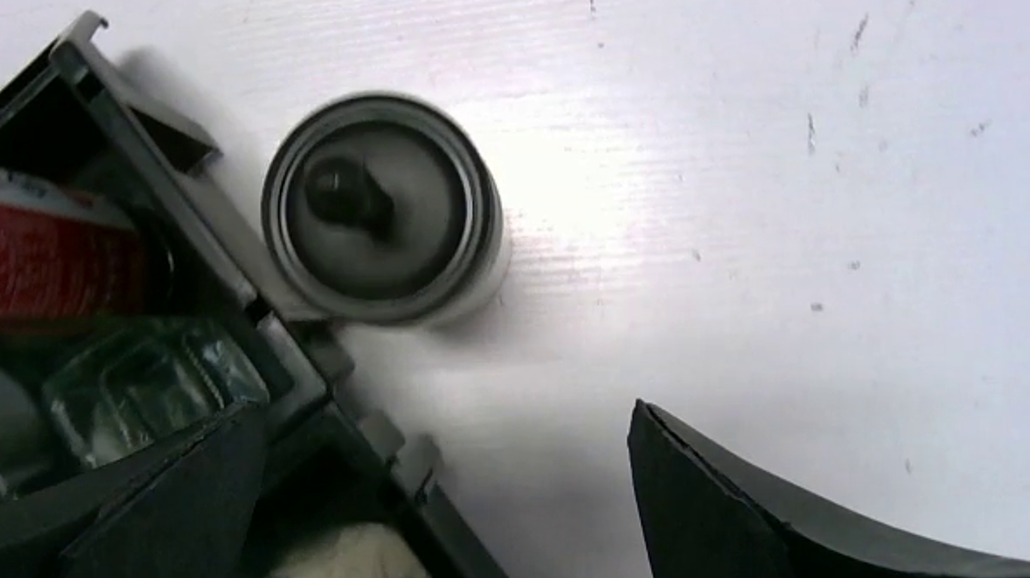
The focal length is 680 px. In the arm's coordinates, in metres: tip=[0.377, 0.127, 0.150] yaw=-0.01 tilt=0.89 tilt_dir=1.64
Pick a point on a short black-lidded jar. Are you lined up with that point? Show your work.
Short black-lidded jar: pixel (372, 216)
Going straight down, the gripper lands at: (492, 383)
Error right in the image ≈ -0.018 m
Error up in the image ≈ 0.046 m
Image right, in the arm's axes = (cos(yaw), sin(yaw)) = (cos(-0.01), sin(-0.01)) = (1.000, -0.010)
Image up, in the arm's axes = (-sin(yaw), cos(yaw)) = (0.010, 1.000)
Move = error right × image right + error up × image up = -0.018 × (1.000, -0.010) + 0.046 × (0.010, 1.000) = (-0.018, 0.046) m
Target = tip + move = (0.377, 0.127) + (-0.018, 0.046) = (0.359, 0.173) m
Distance to move = √((-0.018)² + 0.046²) = 0.049 m
Lined up (within 0.02 m)? 0.049 ≥ 0.02, so no
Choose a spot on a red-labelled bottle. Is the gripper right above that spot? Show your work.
Red-labelled bottle: pixel (16, 247)
Going straight down, the gripper lands at: (492, 383)
Error right in the image ≈ -0.128 m
Error up in the image ≈ 0.043 m
Image right, in the arm's axes = (cos(yaw), sin(yaw)) = (cos(-0.01), sin(-0.01)) = (1.000, -0.010)
Image up, in the arm's axes = (-sin(yaw), cos(yaw)) = (0.010, 1.000)
Move = error right × image right + error up × image up = -0.128 × (1.000, -0.010) + 0.043 × (0.010, 1.000) = (-0.128, 0.044) m
Target = tip + move = (0.377, 0.127) + (-0.128, 0.044) = (0.249, 0.171) m
Distance to move = √((-0.128)² + 0.044²) = 0.135 m
Lined up (within 0.02 m)? 0.135 ≥ 0.02, so no
